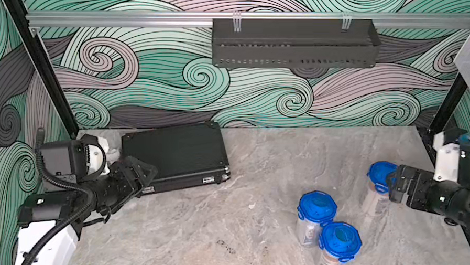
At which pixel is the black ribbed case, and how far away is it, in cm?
(189, 155), 113.4 cm
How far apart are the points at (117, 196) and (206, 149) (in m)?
0.46
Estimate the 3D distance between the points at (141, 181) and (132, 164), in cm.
3.8
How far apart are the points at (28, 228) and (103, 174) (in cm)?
19.7
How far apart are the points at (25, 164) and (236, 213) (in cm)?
57.7
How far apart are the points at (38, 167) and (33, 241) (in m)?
0.13
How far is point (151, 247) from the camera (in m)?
0.97
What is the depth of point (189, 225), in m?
1.01
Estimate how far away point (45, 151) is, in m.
0.57
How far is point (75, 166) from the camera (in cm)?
60.0
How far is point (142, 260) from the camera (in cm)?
95.1
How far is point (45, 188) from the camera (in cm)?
57.9
